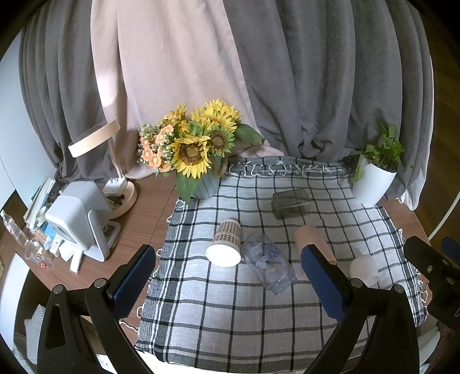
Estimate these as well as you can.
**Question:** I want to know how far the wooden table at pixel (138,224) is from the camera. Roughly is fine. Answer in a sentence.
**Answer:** It's 48 cm away.

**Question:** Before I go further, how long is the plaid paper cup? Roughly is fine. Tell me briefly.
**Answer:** Maybe 10 cm.

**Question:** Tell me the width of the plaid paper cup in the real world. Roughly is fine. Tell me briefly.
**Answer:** About 6 cm across.

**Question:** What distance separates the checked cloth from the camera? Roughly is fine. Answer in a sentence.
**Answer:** That's 28 cm.

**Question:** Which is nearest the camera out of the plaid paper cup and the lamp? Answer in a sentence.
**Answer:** That's the plaid paper cup.

